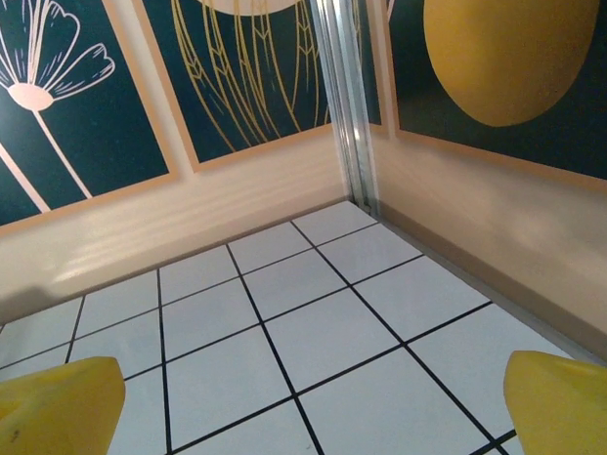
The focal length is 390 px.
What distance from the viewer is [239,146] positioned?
56.0 centimetres

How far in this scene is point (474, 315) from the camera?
33.4cm

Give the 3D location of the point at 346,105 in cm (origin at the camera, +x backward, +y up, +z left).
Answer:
(-56.5, 17.7, -6.3)

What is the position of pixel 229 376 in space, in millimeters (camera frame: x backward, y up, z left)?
(-332, -129, 64)

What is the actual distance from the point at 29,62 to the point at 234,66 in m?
0.236

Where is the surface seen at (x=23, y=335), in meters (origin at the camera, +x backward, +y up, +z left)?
(-0.456, -0.130, 0.336)

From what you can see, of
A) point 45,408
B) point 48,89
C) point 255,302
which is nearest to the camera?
point 45,408

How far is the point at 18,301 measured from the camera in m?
0.522

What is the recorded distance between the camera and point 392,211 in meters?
0.592

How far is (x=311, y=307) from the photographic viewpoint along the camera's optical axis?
0.391m

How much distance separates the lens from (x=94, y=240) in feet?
1.742

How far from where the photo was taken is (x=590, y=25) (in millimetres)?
258

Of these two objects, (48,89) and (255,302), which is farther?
(48,89)

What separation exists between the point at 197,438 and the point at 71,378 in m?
0.244

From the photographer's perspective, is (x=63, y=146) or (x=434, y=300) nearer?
(x=434, y=300)

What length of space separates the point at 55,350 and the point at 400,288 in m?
0.379

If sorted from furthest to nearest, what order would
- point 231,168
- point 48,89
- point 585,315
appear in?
point 231,168 > point 48,89 > point 585,315

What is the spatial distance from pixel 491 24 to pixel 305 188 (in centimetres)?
34.6

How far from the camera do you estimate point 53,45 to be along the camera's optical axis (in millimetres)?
444

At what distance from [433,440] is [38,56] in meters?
0.551

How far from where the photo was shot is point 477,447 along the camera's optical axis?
0.777 ft

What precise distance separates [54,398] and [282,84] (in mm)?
536
